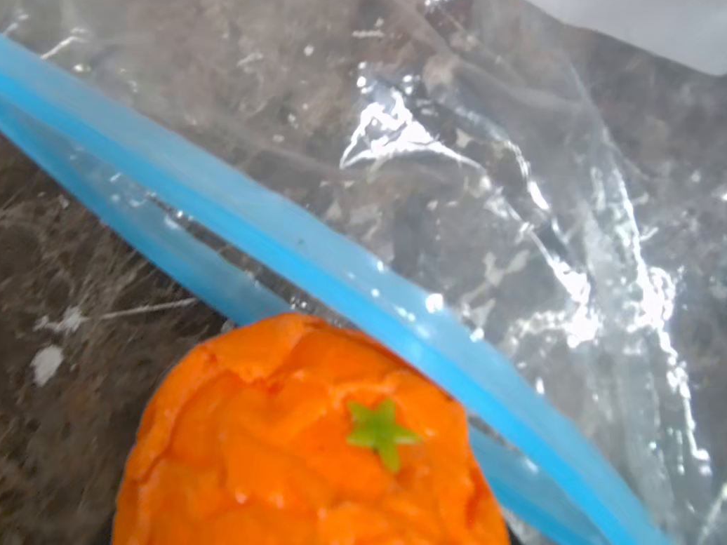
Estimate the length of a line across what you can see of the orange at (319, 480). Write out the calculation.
True size ≈ 5.4 cm
Endpoints: (123, 480), (485, 480)
Apparent size = 485 - 123 = 362 px
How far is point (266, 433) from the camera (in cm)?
6.7
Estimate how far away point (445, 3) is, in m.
0.162
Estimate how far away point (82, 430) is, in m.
0.128
